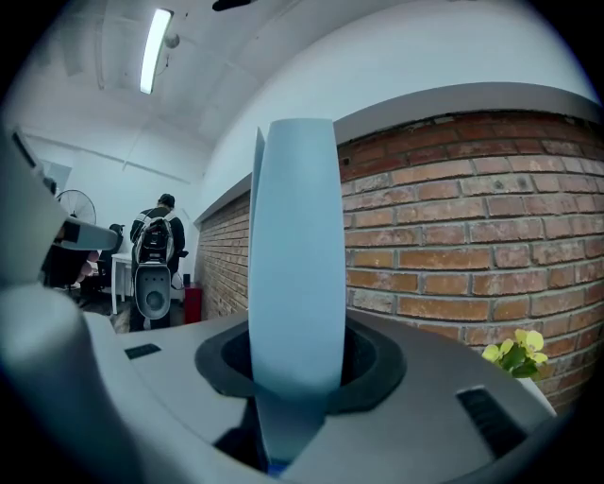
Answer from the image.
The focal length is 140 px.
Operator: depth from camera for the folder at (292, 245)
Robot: Approx. 8.1 cm.
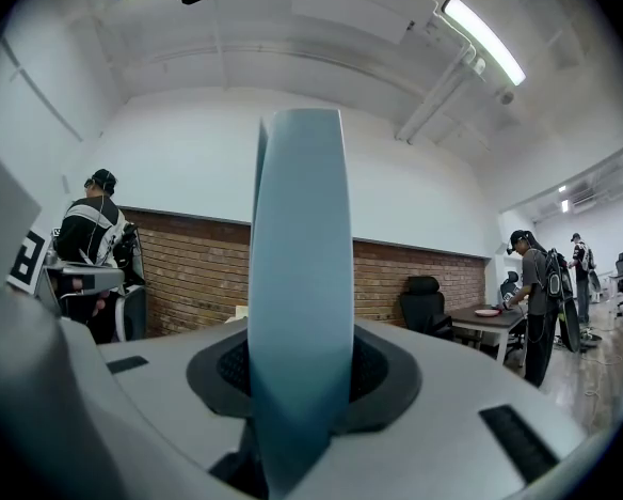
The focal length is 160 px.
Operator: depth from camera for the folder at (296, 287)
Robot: Approx. 7.8 cm.
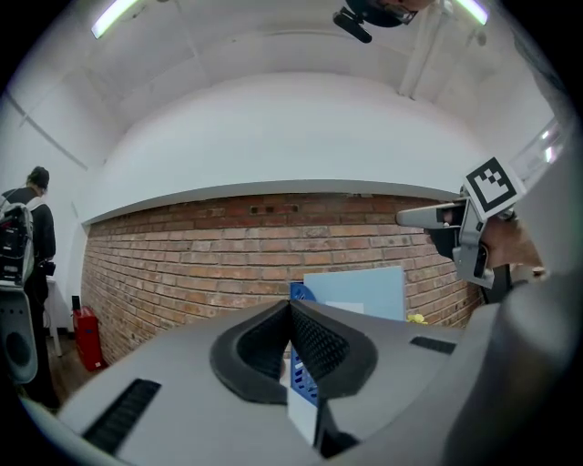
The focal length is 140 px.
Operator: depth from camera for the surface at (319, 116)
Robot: Approx. 61.8 cm.
